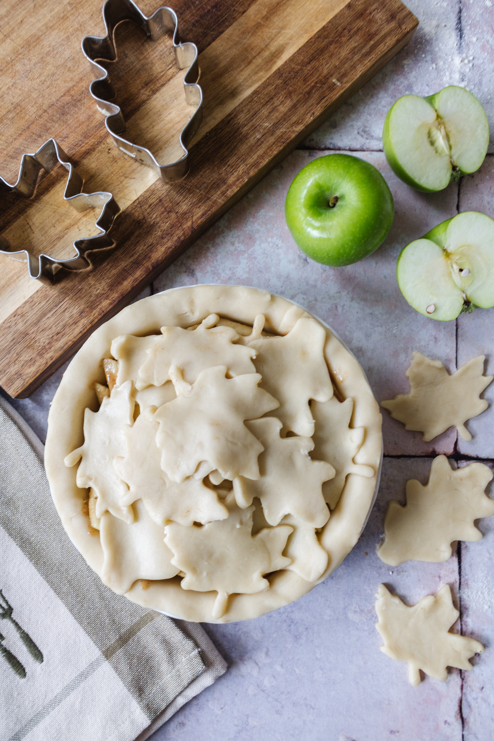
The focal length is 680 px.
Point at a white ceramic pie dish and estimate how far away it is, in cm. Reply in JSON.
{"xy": [190, 315], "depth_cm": 45.4}
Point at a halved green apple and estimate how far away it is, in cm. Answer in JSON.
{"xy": [435, 138], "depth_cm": 50.3}
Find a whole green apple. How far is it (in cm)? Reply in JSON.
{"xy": [339, 209], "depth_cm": 47.1}
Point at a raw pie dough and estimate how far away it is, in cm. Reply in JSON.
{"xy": [214, 451], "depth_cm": 40.0}
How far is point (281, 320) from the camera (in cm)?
45.5
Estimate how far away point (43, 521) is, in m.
0.524
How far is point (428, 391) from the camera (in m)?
0.528
